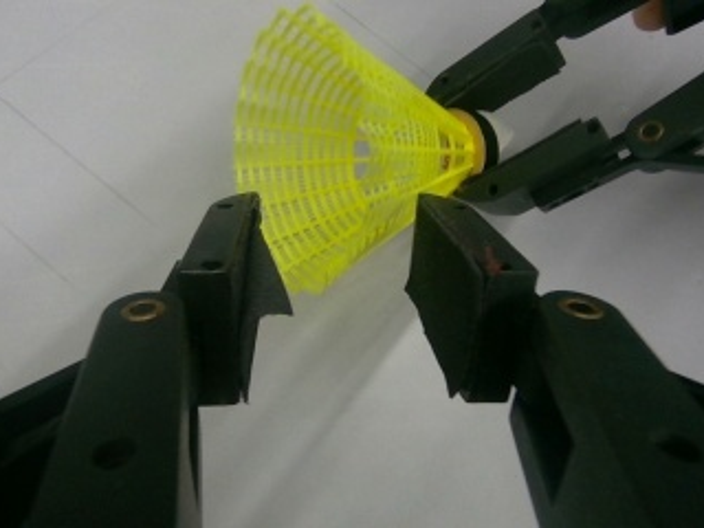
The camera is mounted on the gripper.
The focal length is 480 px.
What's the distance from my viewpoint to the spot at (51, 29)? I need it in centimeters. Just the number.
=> 16.4
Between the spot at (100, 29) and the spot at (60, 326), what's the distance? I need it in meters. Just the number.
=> 0.111
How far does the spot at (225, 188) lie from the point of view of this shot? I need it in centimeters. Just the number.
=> 16.3
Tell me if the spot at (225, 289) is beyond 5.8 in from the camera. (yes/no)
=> no
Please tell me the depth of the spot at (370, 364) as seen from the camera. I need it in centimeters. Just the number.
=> 15.6
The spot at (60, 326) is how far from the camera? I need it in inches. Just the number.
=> 5.4
